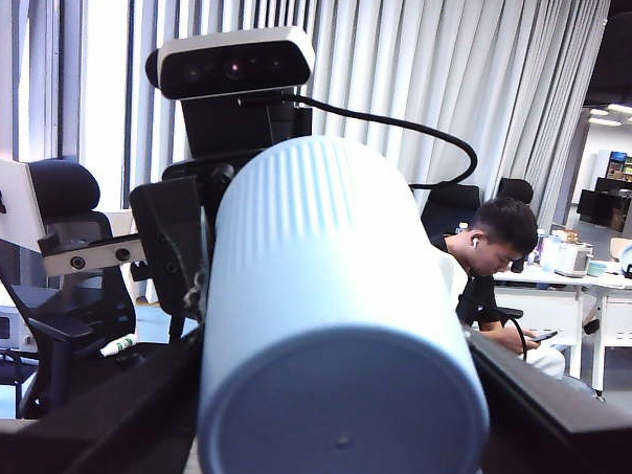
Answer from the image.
Can you tell how far pixel (288, 409) is from the camera (millimeters)?
=> about 87 mm
Which is further into the scene, pixel (181, 280) or pixel (218, 286)?
=> pixel (181, 280)
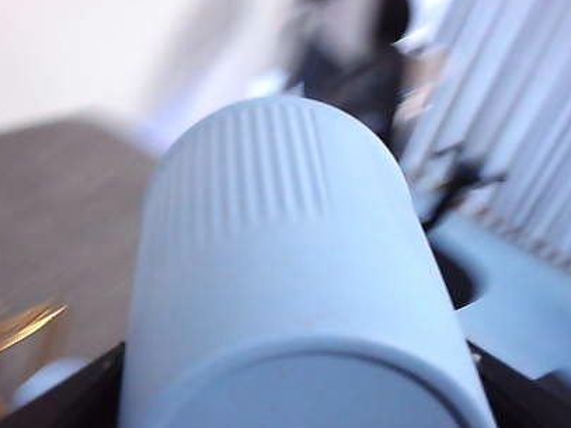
Can you tell how far pixel (48, 69) is from the camera (millimeters)?
=> about 1014 mm
Which is further into the scene, pixel (69, 30) or pixel (424, 303)?
=> pixel (69, 30)
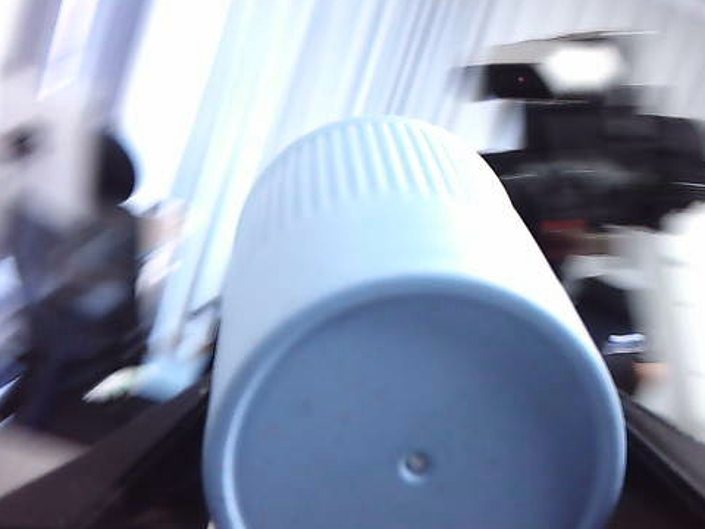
Can you tell how far pixel (597, 466) is from the camera (millimeters)?
=> about 92 mm
Which is further into the scene, pixel (561, 90) or pixel (439, 390)?
=> pixel (561, 90)
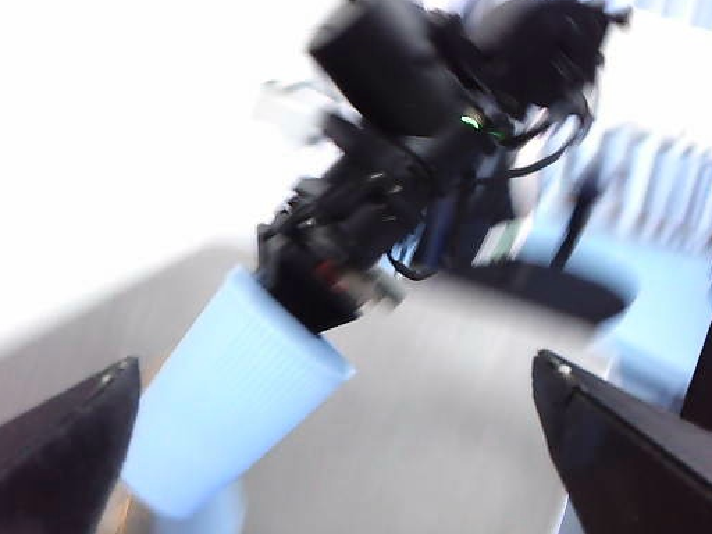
Can you tell how far pixel (358, 216) is from the camera (millimeters)?
=> about 344 mm
Which is further into the scene, pixel (130, 2) or pixel (335, 46)?
=> pixel (130, 2)
